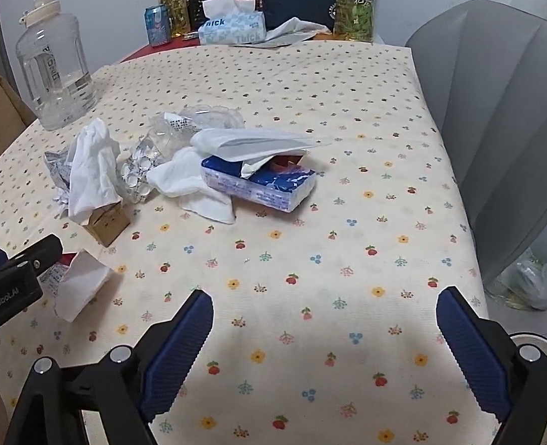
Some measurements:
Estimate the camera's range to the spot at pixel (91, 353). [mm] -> 166mm.
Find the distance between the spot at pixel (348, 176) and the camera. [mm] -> 257mm.
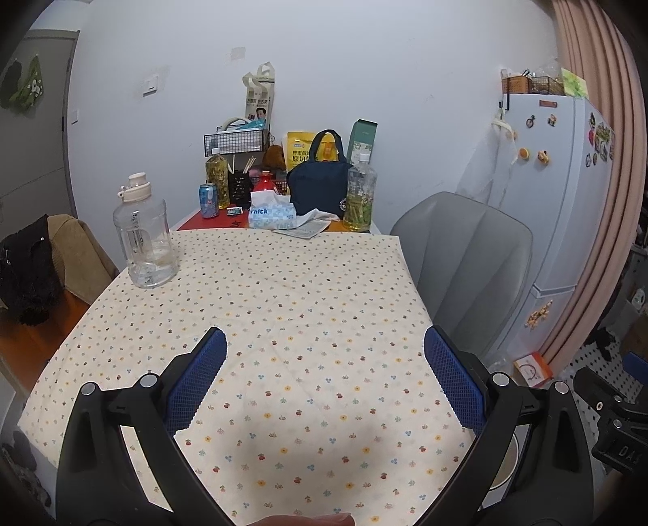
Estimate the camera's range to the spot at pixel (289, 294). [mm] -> 463mm.
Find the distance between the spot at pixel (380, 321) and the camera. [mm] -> 412mm.
